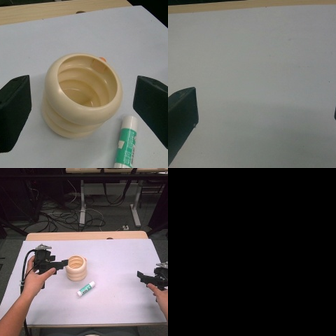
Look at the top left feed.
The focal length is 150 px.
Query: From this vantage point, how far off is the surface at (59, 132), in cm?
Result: I'd say 21.8 cm.
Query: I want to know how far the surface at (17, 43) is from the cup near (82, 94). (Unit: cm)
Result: Looks like 17.4 cm.
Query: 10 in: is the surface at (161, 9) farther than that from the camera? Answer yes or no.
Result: Yes
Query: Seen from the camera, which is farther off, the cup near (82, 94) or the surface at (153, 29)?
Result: Probably the surface at (153, 29).
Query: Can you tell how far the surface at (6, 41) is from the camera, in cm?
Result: It's 30.1 cm away.
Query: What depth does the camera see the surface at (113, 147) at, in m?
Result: Around 0.251 m.
